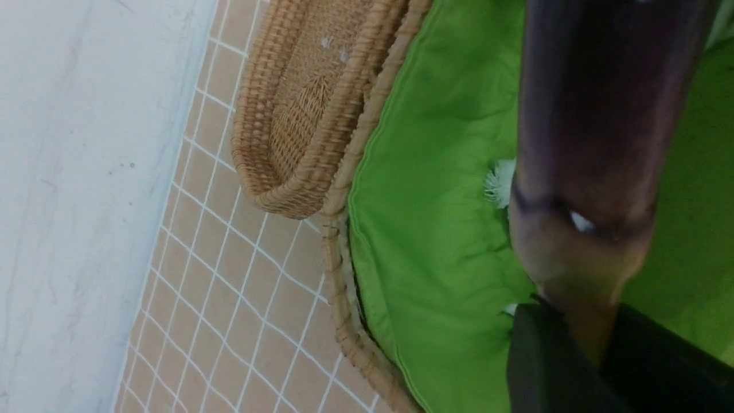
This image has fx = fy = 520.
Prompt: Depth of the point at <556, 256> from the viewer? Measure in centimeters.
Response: 10.9

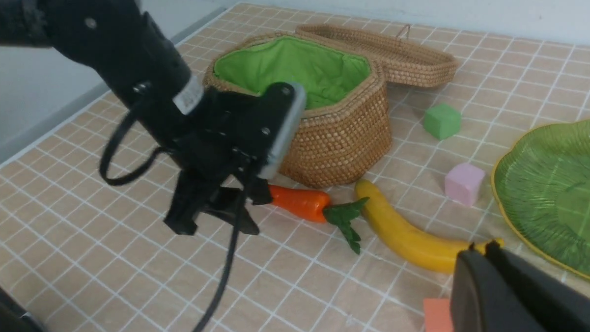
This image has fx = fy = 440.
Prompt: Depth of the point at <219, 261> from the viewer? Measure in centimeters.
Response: 56.2

